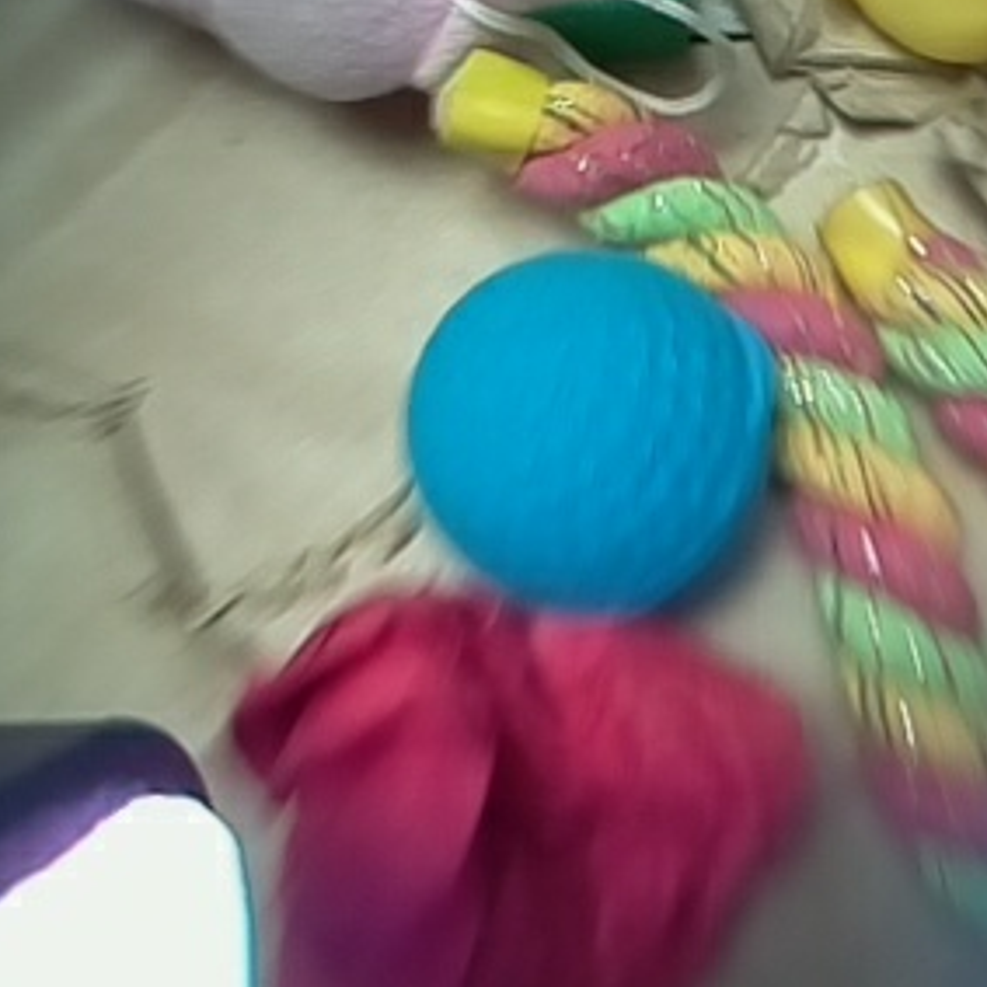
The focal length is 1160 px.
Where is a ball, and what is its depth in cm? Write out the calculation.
Location: (594, 430)
Edges: (406, 432), (775, 432)
Size in the image = 775 - 406 = 369 px
True size ~ 4.1 cm
Distance = focal length * true size / size in the image = 1160 * 4.1 / 369 = 12.9 cm
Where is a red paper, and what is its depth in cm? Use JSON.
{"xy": [524, 831], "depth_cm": 10.9}
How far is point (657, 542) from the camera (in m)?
0.122
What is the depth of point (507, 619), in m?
0.122
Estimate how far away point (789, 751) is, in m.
0.122
